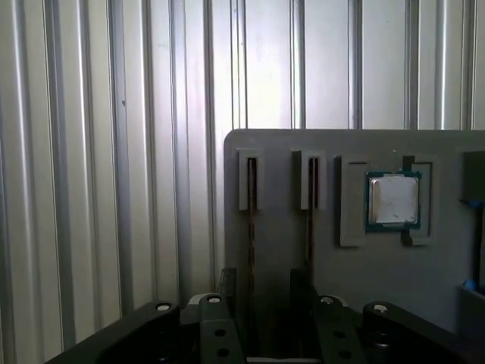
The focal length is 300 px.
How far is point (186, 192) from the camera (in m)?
0.20
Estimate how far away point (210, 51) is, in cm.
19.7
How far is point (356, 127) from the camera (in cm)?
20.3
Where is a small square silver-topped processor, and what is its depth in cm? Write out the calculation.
Location: (392, 201)
Opposite edges: (393, 174), (393, 225)
Apparent size = 225 - 174 = 51 px
Physical size ≈ 3.3 cm
Depth = focal length × physical size / apparent size = 300 × 3.3 / 51 = 19.4 cm
